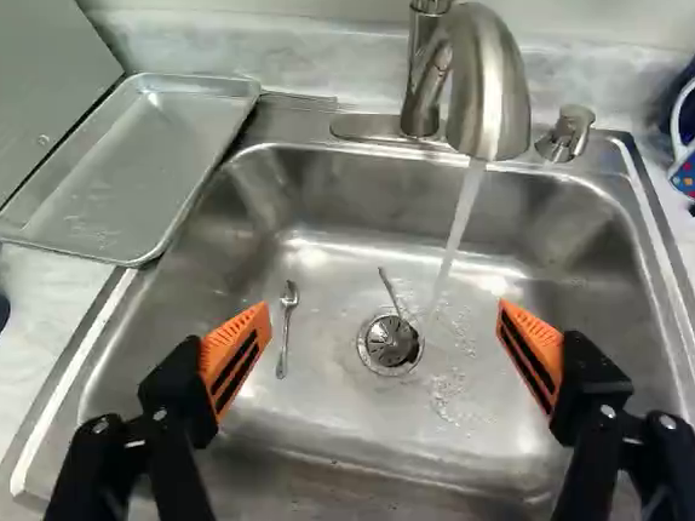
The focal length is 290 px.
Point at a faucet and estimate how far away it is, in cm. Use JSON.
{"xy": [488, 86], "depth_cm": 16.2}
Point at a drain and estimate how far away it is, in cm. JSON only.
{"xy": [389, 341], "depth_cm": 48.4}
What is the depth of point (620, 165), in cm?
38.7
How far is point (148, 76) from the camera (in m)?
0.462
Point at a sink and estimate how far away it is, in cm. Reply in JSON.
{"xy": [333, 430], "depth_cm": 41.9}
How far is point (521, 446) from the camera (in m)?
0.399
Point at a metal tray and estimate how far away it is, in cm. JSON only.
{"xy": [135, 170], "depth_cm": 38.9}
